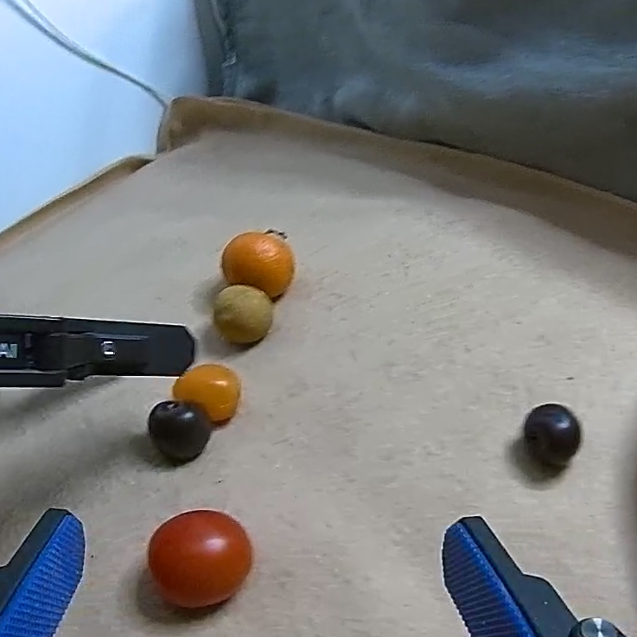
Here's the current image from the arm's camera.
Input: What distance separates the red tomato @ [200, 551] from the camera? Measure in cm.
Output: 15.2 cm
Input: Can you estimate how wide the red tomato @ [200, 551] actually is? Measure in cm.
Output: 3.2 cm
